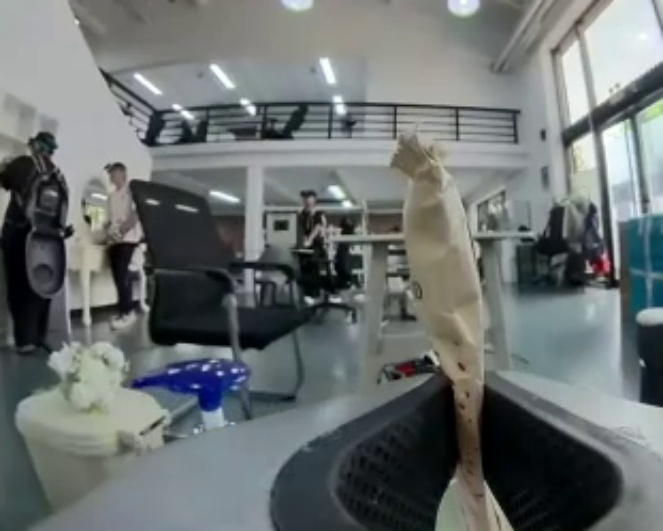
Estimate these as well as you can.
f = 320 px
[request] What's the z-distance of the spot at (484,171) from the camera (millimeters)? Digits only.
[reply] 5522
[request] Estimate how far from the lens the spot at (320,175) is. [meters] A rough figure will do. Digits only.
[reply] 6.16
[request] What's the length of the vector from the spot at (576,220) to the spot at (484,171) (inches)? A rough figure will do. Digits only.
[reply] 100
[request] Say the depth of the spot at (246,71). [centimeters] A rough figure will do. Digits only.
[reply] 584
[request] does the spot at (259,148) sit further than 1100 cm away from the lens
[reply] no
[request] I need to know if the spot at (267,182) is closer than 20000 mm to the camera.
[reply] yes
